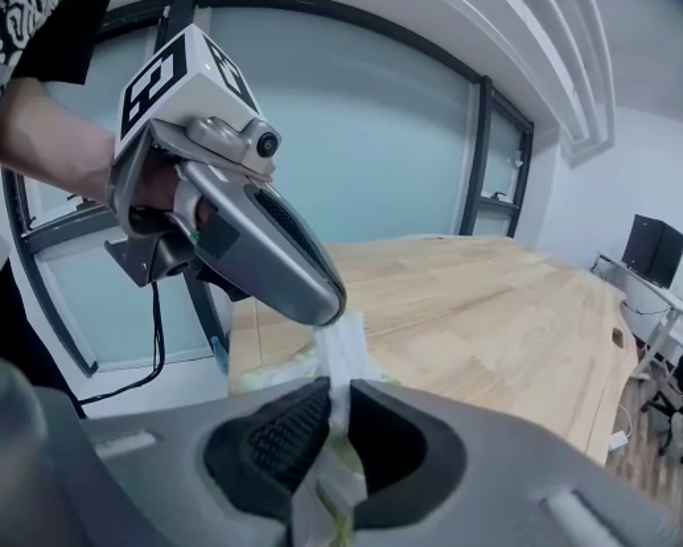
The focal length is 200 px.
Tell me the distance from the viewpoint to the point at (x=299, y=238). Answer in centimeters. I'd say 12.7 cm.
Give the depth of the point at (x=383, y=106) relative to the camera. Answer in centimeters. The depth is 80.1 cm.
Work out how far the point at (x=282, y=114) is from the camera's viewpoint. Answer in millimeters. About 664 mm from the camera.
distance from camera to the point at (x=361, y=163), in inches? It's roughly 35.0 in from the lens.
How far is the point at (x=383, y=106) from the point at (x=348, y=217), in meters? Roughly 0.582 m in a straight line.
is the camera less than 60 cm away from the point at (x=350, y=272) Yes.
